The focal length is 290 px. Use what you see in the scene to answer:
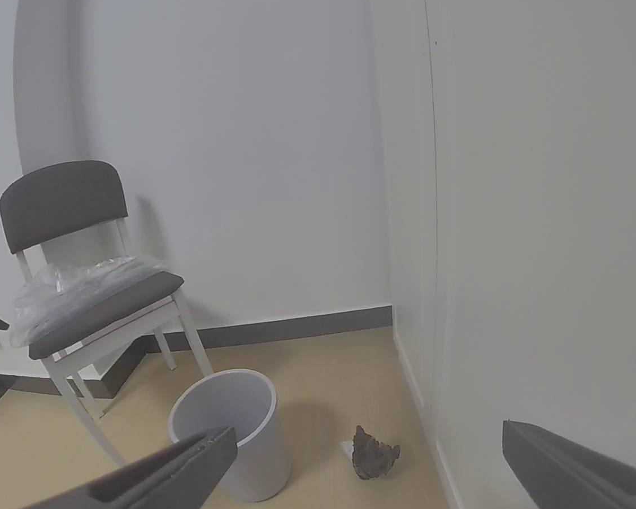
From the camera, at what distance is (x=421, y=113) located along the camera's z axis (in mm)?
384

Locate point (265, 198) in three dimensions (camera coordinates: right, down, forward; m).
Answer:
(-0.178, -0.187, 0.983)

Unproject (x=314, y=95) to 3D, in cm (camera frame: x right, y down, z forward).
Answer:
(-2.1, -50.3, 87.9)

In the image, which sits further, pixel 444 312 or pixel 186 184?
pixel 186 184

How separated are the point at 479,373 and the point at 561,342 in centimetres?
15.3

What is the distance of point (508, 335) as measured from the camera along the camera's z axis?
0.219 m

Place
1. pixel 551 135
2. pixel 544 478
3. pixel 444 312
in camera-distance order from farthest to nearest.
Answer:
1. pixel 444 312
2. pixel 551 135
3. pixel 544 478

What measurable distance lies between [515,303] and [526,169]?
0.362ft

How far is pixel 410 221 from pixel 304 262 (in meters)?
0.574

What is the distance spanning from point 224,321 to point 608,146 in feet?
3.917

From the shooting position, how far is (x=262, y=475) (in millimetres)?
493

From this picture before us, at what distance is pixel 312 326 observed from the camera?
44.15 inches

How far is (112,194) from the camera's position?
844mm

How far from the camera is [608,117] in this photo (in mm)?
97

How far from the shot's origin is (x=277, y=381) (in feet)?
3.014

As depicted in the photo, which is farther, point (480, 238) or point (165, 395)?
point (165, 395)

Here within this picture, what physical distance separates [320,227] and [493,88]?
82.2 centimetres

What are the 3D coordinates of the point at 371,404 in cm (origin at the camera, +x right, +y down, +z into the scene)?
(14.4, 42.7, 75.7)

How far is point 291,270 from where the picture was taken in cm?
105.8

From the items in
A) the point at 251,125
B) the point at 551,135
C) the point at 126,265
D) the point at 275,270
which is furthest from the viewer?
the point at 275,270

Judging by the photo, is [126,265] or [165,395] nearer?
[126,265]

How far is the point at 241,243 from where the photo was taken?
103.2 centimetres

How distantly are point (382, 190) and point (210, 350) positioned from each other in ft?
3.007
